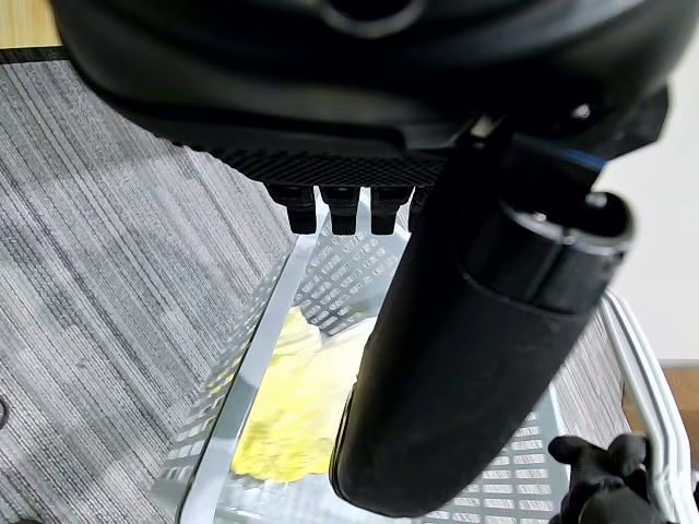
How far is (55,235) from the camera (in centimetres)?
56.6

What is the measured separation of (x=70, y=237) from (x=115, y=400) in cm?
29.4

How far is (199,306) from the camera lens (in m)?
0.689

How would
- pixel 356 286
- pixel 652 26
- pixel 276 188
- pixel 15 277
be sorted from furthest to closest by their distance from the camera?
pixel 15 277 → pixel 356 286 → pixel 276 188 → pixel 652 26

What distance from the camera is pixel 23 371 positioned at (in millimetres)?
500

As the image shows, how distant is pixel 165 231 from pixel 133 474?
44.1 cm

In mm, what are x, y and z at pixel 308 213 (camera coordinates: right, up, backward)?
(-29, 30, -157)

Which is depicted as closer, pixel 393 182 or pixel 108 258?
pixel 393 182

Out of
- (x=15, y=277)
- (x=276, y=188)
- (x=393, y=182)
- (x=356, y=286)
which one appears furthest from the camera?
(x=15, y=277)

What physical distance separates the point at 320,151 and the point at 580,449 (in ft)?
0.685

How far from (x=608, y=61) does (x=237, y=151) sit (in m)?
0.064

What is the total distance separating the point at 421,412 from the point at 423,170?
5.1 centimetres

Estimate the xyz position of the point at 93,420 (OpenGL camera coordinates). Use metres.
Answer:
(-0.450, -0.236, -0.540)

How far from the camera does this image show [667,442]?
166 mm

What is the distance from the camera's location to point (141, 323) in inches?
24.29

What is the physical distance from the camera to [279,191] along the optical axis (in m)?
0.122

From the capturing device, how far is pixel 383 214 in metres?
0.147

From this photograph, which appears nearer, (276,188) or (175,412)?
(276,188)

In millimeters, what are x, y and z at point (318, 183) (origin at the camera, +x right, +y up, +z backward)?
(-13, 24, -87)

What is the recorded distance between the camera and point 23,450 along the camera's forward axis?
0.477 meters

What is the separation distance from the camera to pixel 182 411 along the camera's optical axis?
0.628 metres

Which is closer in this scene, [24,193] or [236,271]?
[24,193]

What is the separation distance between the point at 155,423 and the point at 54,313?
24.8 centimetres
